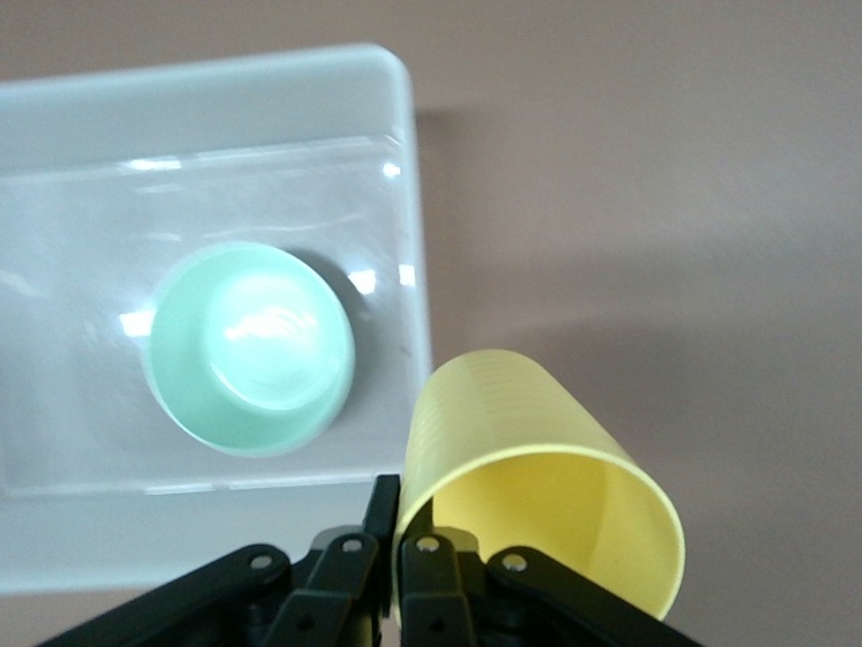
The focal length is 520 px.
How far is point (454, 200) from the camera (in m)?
0.329
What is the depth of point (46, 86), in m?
0.240
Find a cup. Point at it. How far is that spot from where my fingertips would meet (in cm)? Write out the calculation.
Where the fingertips would meet: pixel (402, 526), depth: about 16.4 cm
Cup: pixel (525, 488), depth: about 18.6 cm
Ahead = object depth - fingertip depth = 18.6 - 16.4 = 2.2 cm
Right of the fingertips: about 4.3 cm
Down from the fingertips: about -0.5 cm
Total distance = sqrt(ahead^2 + right^2 + down^2) = sqrt(2.2^2 + 4.3^2 + (-0.5)^2) = 4.9 cm
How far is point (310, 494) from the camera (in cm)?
34.1
